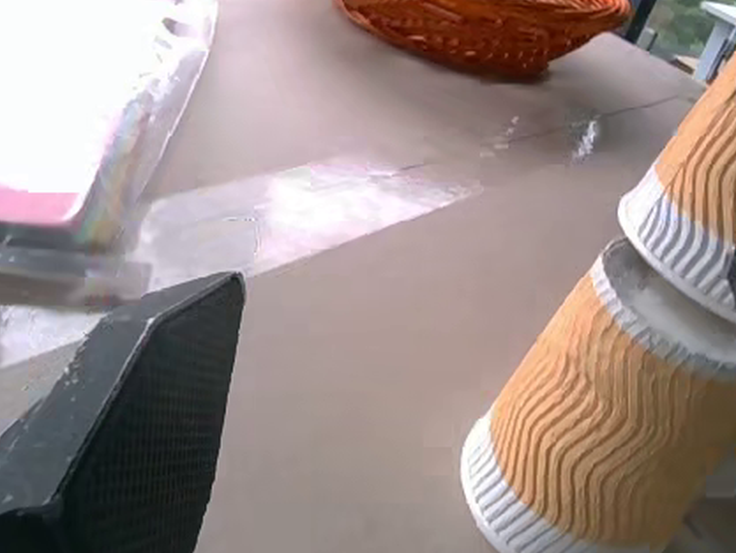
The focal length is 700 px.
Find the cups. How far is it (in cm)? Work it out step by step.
Pixel: (618, 426)
Opposite edges: (519, 366), (697, 494)
Span in pixels = √((697 - 519)² + (494 - 366)²) = 219 px
Actual span ≈ 5.8 cm
Depth = focal length × actual span / span in pixels = 700 × 5.8 / 219 = 18.5 cm
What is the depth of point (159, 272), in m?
0.235
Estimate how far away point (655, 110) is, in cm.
57.5
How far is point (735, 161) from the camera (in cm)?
15.6
